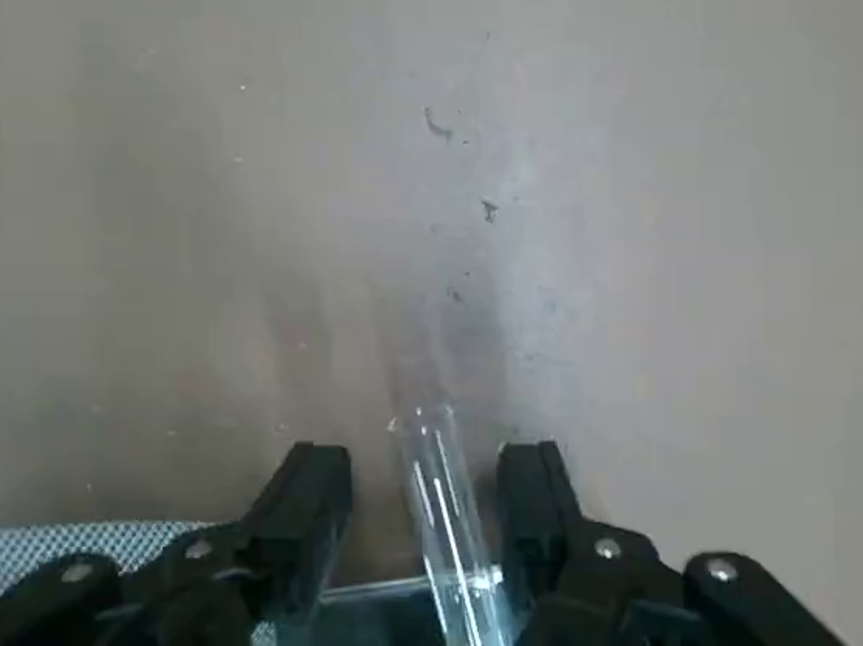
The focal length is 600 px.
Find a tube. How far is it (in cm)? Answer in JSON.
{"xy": [465, 584], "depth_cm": 19.5}
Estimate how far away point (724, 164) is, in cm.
21.1
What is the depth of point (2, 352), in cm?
20.0
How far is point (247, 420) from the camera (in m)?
0.200
